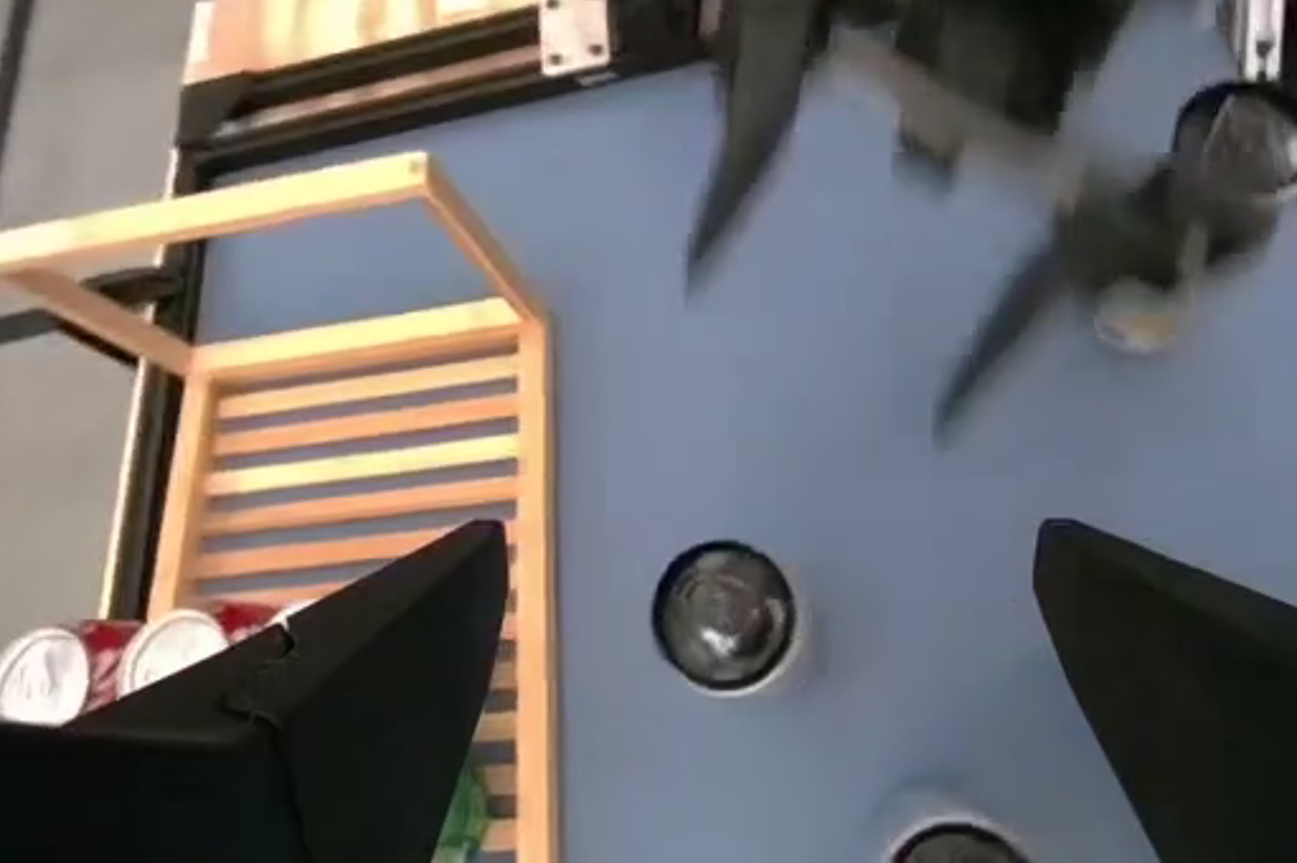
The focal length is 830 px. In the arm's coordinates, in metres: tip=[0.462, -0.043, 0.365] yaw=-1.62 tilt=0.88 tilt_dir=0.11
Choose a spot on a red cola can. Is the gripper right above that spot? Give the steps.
Red cola can: pixel (184, 635)
Spot straight below the gripper: (854, 794)
Error right in the picture ~ -0.285 m
Error up in the picture ~ 0.057 m
Picture right, in the arm's axes = (cos(yaw), sin(yaw)) = (cos(-1.62), sin(-1.62)) = (-0.049, -0.999)
Picture up, in the arm's axes = (-sin(yaw), cos(yaw)) = (0.999, -0.049)
Move = error right * picture right + error up * picture up = -0.285 * (-0.049, -0.999) + 0.057 * (0.999, -0.049) = (0.071, 0.282) m
Goal = tip + move = (0.462, -0.043) + (0.071, 0.282) = (0.533, 0.239) m
Distance to move = sqrt(0.071**2 + 0.282**2) = 0.291 m
Lined up (within 0.02 m)? 0.291 >= 0.02, so no
